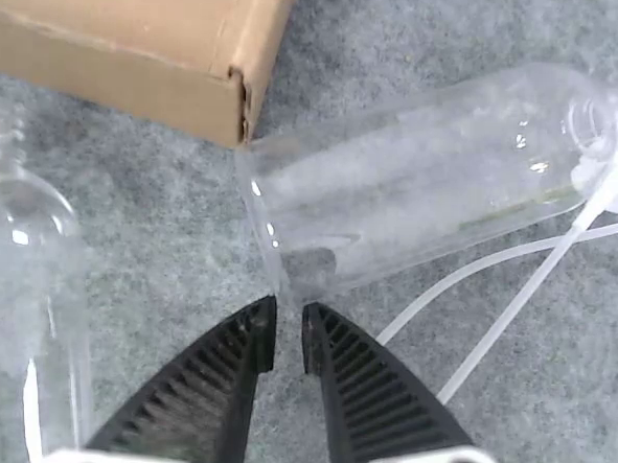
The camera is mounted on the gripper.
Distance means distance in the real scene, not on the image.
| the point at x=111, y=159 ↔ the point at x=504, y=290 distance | 0.123 metres |
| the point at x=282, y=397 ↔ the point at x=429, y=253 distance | 0.060 metres |
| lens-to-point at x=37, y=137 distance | 0.134 metres |
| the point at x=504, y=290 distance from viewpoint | 0.146 metres |
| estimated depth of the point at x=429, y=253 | 0.141 metres |
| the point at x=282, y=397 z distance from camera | 0.135 metres |
